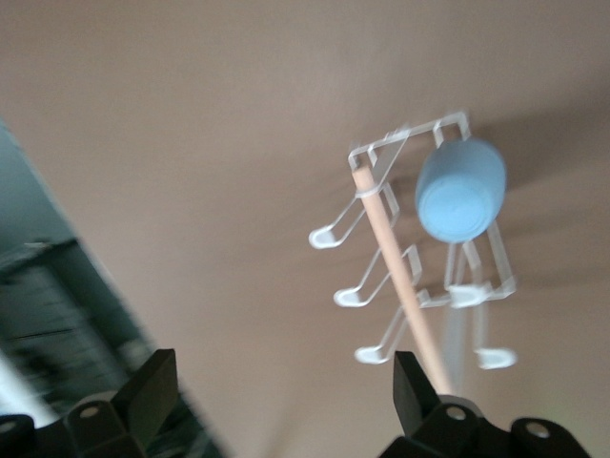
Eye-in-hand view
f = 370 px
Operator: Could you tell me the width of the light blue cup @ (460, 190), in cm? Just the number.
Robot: 6
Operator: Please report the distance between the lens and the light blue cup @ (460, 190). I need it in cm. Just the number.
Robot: 26
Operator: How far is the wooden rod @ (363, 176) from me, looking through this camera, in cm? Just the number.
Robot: 27
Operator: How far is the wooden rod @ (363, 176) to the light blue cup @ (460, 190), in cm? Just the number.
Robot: 7
